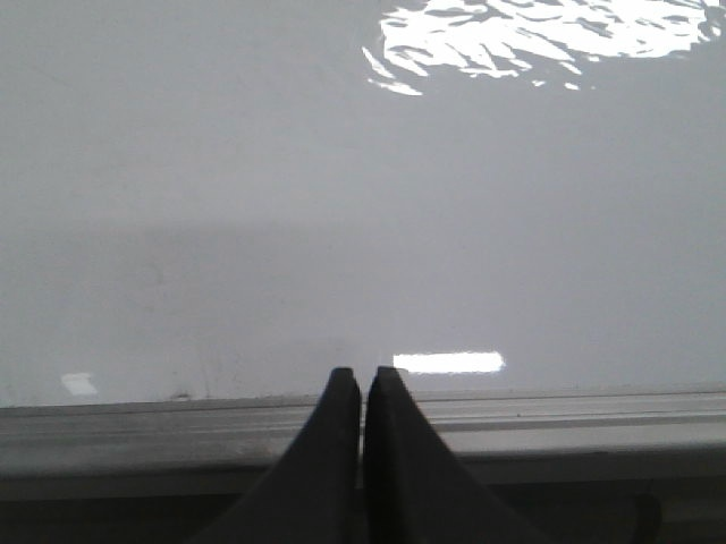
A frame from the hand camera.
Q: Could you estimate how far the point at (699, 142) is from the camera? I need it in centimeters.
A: ~18.4 cm
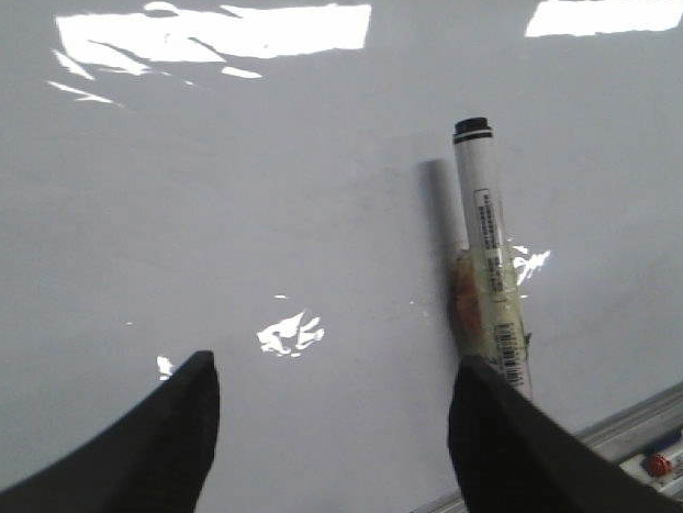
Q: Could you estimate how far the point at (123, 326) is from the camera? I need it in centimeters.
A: ~18.2 cm
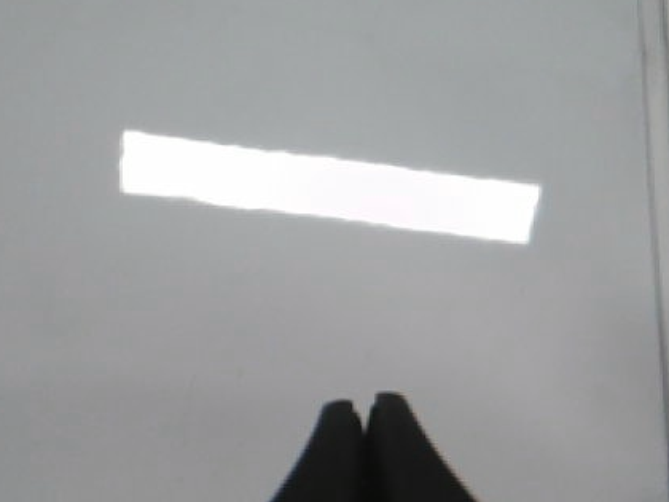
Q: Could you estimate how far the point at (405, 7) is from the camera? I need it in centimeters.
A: ~33.5 cm
